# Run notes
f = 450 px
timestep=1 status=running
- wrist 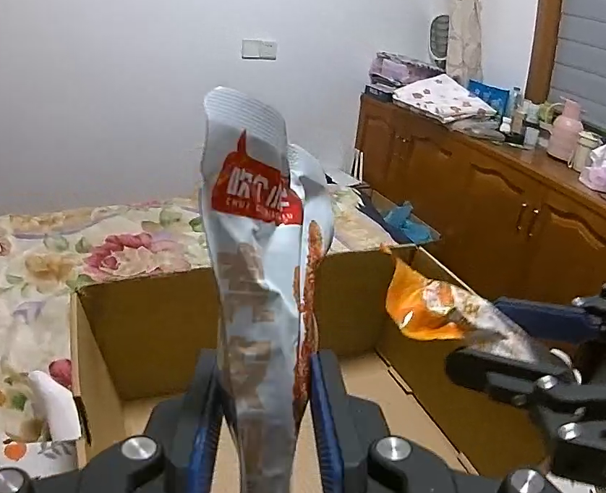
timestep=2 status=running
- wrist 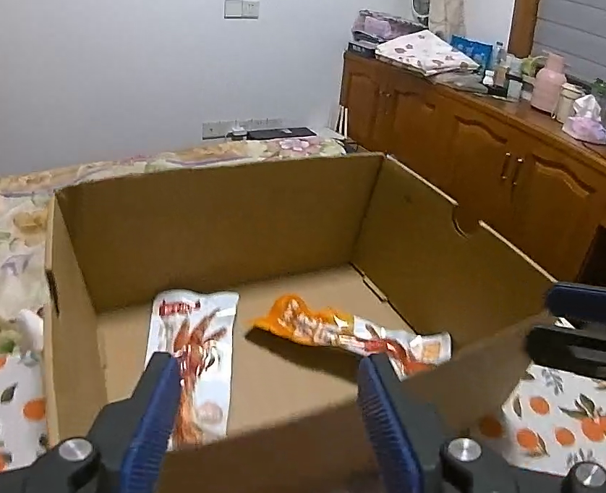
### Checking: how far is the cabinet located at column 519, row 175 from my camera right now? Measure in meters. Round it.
1.4 m from the camera.

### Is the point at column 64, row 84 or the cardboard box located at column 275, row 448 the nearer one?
The cardboard box located at column 275, row 448 sits closer.

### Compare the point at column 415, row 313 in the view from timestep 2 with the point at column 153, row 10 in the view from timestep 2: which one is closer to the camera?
the point at column 415, row 313 in the view from timestep 2

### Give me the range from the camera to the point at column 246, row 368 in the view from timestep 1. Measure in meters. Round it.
Approximately 0.1 m.

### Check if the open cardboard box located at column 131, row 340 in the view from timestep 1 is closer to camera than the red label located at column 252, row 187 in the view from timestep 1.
No

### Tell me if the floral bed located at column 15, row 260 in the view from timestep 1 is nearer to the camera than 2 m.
Yes

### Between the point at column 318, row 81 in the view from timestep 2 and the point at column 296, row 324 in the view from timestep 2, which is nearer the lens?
The point at column 296, row 324 in the view from timestep 2 is nearer.

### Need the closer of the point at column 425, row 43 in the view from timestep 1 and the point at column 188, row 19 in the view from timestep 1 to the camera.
The nearer one is the point at column 188, row 19 in the view from timestep 1.

